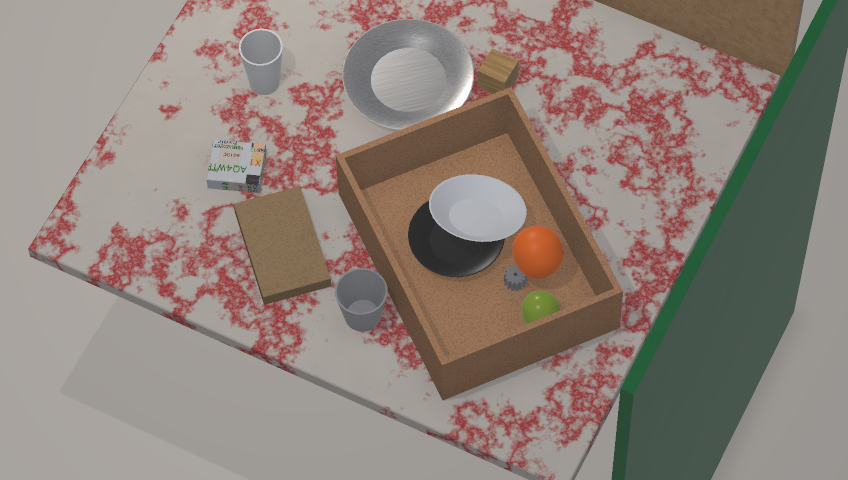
1. open gripper how much for the cup seen at x=262, y=60?
0.06m
2. how wide is the box seen at x=236, y=166, more than 0.06m? (yes/no)
yes
3. In this picture, how far from the camera is the plate seen at x=477, y=208?
4.68m
4. Before I do anything, I need to know how wide the plate seen at x=477, y=208 is.
0.15m
5. Can you tell how far the cup seen at x=262, y=60 is from the camera?
4.83m
6. real length of the cup seen at x=262, y=60?
0.11m
7. From where this photo was taken, how far away is the box seen at x=236, y=166?
4.74m
